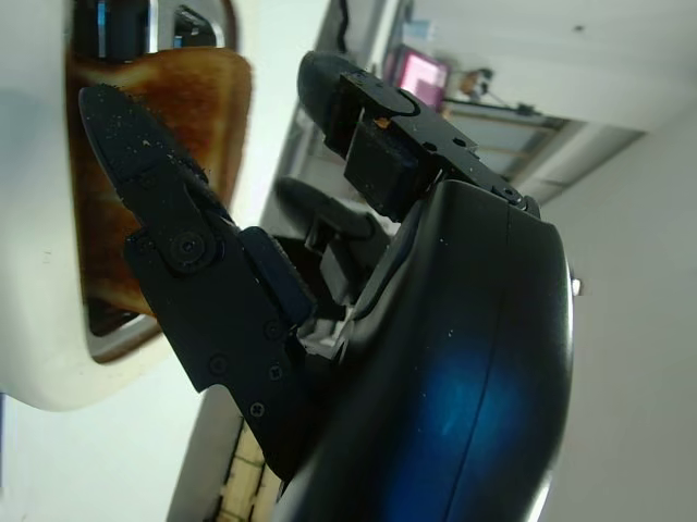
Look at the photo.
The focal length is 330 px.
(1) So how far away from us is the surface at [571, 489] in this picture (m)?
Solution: approx. 2.558 m
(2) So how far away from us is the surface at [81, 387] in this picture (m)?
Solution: approx. 0.114 m
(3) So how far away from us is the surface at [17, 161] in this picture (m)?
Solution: approx. 0.087 m
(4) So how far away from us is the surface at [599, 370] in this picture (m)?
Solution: approx. 2.815 m
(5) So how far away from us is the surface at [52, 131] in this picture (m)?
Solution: approx. 0.093 m
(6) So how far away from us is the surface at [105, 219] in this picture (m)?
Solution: approx. 0.117 m
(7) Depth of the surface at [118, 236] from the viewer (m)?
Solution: approx. 0.119 m
